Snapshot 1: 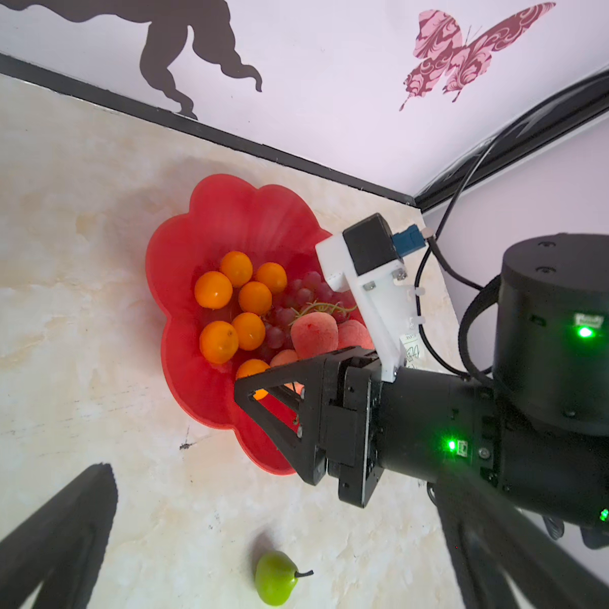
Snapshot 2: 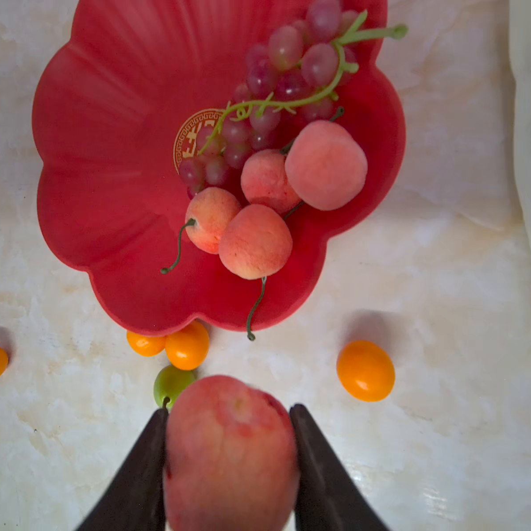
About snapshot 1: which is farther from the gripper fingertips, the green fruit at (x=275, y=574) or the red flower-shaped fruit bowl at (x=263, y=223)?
the red flower-shaped fruit bowl
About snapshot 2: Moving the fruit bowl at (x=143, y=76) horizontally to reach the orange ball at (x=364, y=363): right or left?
right
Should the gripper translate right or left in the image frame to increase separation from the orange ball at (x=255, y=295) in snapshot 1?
right
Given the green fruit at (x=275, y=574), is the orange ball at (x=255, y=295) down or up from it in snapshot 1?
up
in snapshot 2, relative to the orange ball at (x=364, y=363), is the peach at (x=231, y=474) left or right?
left
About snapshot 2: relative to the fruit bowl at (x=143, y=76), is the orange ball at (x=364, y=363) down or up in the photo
down
